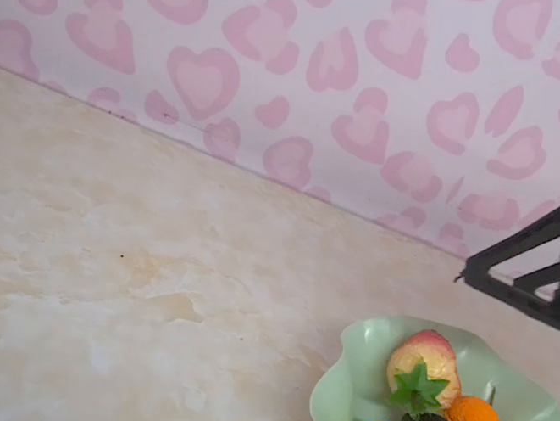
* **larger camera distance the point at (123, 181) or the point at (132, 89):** The point at (132, 89).
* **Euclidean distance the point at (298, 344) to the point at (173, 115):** 298 millimeters.
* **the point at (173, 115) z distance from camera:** 641 millimeters.
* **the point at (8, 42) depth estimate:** 614 millimeters.
